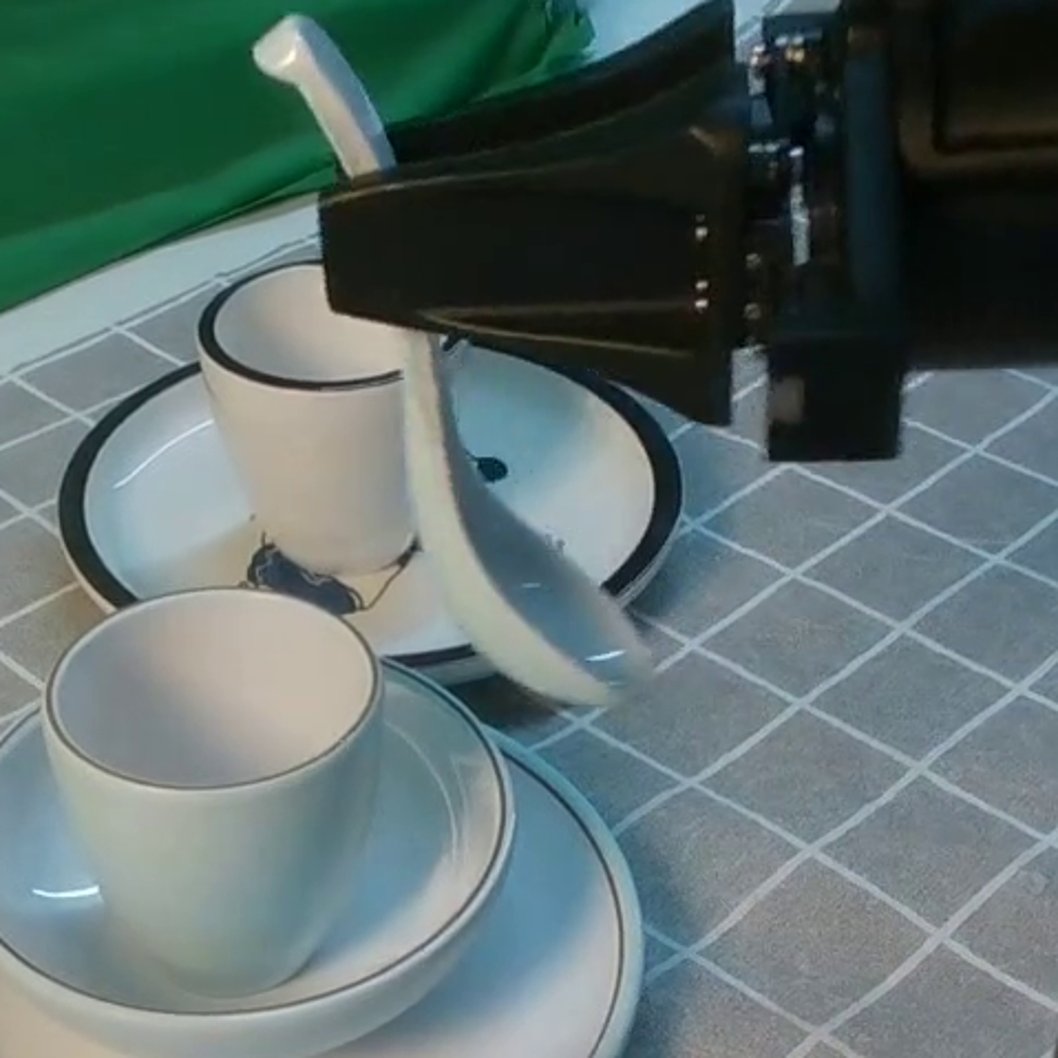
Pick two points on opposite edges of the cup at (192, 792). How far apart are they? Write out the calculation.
Physical size ≈ 6.7 cm
Edges: (58, 788), (374, 798)
Apparent size = √((374 - 58)² + (798 - 788)²) = 316 px
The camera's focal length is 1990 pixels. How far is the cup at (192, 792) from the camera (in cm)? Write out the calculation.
Distance = focal length × physical size / apparent size = 1990 × 6.7 / 316 = 42.2 cm
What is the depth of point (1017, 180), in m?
0.301
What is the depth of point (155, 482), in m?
0.630
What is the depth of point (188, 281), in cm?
76.4
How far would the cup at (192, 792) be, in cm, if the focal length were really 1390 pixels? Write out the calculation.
Distance = focal length × physical size / apparent size = 1390 × 6.7 / 316 = 29.5 cm
